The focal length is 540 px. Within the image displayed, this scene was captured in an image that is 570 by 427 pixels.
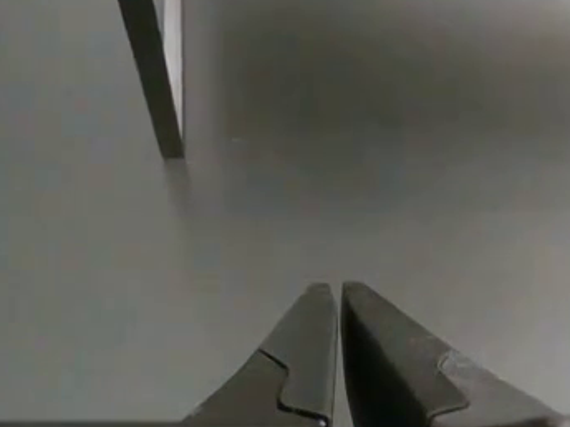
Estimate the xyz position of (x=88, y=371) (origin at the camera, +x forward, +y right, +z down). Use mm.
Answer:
(224, -82, 66)

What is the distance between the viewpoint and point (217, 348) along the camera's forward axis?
231 mm

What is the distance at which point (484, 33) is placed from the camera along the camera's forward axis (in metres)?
0.314

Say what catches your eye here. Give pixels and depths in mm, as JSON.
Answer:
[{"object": "shelf leg", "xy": [148, 38], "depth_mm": 191}]

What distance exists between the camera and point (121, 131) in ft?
0.895

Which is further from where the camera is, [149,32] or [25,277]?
[25,277]

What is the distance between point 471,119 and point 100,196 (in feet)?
0.641

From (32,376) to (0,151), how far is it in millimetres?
112

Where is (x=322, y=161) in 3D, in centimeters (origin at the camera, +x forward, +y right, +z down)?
(27.3, 1.9, -2.6)

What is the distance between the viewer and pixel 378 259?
0.253 meters

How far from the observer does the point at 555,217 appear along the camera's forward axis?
0.874 feet

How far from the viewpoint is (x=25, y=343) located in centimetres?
22.7

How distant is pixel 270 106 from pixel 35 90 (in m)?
0.121

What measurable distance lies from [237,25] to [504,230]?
18.2 centimetres

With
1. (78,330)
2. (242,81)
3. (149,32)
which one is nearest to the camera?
(149,32)

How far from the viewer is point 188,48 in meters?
0.297

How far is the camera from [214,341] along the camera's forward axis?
23.2cm
